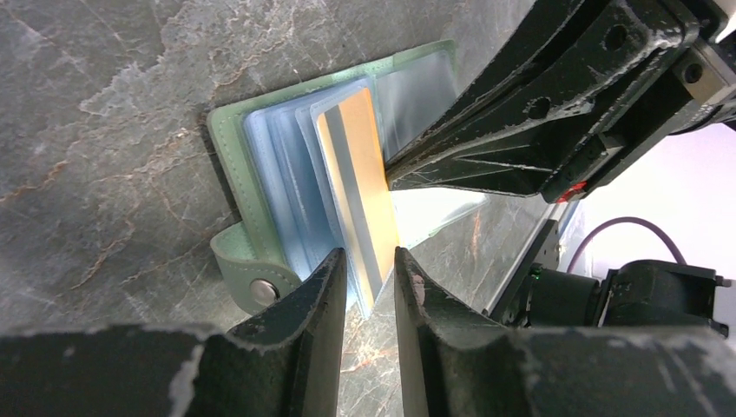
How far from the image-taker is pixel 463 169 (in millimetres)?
189

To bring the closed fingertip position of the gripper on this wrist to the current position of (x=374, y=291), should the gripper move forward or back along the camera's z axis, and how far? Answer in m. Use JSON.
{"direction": "forward", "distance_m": 0.026}

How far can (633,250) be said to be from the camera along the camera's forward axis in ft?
2.01

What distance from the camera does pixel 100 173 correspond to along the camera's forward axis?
0.347 feet

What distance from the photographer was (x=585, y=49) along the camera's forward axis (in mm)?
129

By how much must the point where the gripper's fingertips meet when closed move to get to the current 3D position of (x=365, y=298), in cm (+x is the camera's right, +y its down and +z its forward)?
(-0.2, 2.1, 1.8)

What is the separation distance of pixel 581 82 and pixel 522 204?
0.822 feet

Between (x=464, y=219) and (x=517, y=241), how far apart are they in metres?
0.12

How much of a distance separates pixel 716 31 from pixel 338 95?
0.13 m

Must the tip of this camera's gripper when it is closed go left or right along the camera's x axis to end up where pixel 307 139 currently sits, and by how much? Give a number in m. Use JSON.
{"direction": "left", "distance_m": 0.022}

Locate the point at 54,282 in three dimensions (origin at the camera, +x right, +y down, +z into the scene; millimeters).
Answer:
(-87, 20, 101)

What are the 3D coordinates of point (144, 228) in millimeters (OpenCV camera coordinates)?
(-72, 6, 116)

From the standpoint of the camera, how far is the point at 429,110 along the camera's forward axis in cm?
21.9

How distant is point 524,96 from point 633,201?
555 mm

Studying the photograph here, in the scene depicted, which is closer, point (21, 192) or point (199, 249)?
point (21, 192)

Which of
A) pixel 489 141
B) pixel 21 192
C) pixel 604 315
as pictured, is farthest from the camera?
pixel 604 315

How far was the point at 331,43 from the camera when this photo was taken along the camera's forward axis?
16.3 cm

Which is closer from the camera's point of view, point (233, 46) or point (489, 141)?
point (233, 46)

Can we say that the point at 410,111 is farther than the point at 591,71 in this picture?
Yes

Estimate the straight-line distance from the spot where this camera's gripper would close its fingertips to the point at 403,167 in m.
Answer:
0.05

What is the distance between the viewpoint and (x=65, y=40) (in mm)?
97

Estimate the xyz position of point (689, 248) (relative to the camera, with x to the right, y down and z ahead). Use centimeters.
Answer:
(48.0, 5.8, 56.6)

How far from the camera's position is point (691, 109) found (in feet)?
0.43

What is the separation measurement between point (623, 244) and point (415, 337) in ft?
2.24

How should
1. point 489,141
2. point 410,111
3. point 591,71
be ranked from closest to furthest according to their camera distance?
point 591,71 → point 489,141 → point 410,111

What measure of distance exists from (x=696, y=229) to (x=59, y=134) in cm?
71.5

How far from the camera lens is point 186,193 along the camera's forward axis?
125 millimetres
